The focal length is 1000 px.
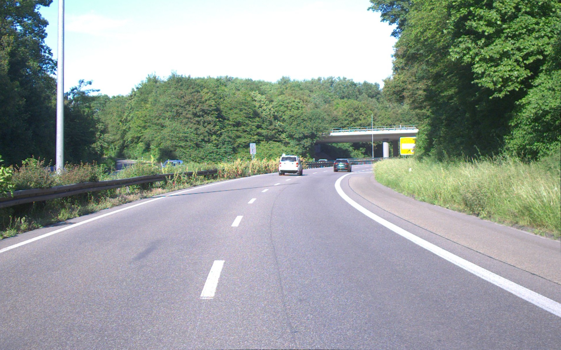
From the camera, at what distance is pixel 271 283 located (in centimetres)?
1245

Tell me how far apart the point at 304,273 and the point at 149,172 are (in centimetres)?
2976

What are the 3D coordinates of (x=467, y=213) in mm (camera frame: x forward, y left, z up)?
(29241, -5520, -1224)

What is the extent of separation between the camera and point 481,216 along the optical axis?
27.8 metres

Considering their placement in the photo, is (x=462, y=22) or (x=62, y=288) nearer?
(x=62, y=288)

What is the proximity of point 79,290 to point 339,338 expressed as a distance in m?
4.04

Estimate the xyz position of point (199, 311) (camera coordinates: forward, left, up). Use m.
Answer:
(10.07, 0.79, -1.40)

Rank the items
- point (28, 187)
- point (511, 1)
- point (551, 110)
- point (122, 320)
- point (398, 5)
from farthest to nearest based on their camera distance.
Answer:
1. point (398, 5)
2. point (511, 1)
3. point (551, 110)
4. point (28, 187)
5. point (122, 320)

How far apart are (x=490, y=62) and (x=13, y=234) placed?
2333 cm

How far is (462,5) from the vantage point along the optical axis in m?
36.4

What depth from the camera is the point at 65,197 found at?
84.2ft

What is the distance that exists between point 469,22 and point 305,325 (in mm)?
29396

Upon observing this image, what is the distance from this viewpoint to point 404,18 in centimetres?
5824

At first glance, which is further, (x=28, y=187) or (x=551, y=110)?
(x=551, y=110)

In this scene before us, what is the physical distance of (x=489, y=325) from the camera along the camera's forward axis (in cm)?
949

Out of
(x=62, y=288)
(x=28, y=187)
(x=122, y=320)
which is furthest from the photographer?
(x=28, y=187)

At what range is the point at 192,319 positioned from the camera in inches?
373

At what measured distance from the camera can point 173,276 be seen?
42.7 ft

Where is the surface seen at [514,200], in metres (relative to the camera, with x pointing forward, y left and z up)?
(25.31, -5.98, -0.73)

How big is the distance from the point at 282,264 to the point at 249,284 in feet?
8.43

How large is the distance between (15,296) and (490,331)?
16.8ft

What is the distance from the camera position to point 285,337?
862cm

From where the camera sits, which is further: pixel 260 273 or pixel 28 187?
pixel 28 187
